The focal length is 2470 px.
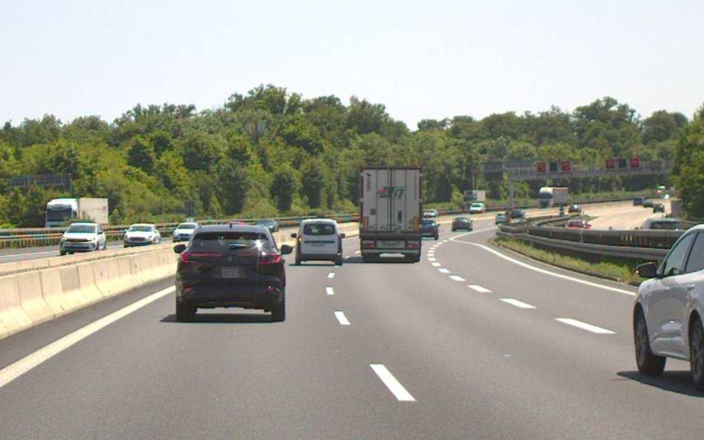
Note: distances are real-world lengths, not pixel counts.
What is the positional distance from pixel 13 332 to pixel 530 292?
2475 cm

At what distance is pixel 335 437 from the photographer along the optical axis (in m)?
17.9

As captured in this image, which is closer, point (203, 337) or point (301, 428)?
point (301, 428)

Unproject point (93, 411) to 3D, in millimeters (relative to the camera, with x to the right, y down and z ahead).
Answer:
(-2087, 1539, 19875)

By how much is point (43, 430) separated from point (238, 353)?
433 inches

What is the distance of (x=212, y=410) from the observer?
20.2 m

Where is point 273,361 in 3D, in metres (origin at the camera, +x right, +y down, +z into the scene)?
(-0.87, 1.57, 27.46)

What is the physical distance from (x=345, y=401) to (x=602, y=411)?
2.24m

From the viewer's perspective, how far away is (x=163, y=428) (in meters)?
18.3

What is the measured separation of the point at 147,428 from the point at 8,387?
4743 millimetres

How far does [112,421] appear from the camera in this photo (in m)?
19.0

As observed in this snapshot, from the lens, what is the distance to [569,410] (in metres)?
20.6

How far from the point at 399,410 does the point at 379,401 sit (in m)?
0.92

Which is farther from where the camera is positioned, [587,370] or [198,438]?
[587,370]

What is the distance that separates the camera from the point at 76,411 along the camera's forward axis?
1986cm

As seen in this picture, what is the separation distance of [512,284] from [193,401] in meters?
41.6

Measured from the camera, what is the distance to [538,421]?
19708mm

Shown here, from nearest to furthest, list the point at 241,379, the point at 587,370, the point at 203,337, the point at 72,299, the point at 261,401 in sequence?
the point at 261,401 < the point at 241,379 < the point at 587,370 < the point at 203,337 < the point at 72,299

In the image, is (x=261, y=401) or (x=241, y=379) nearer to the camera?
(x=261, y=401)

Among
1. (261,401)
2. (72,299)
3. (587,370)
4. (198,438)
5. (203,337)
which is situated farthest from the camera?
(72,299)

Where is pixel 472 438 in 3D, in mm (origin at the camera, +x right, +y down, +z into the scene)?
(882, 1580, 18043)

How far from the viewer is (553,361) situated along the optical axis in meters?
28.1

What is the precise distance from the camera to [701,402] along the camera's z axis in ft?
70.9
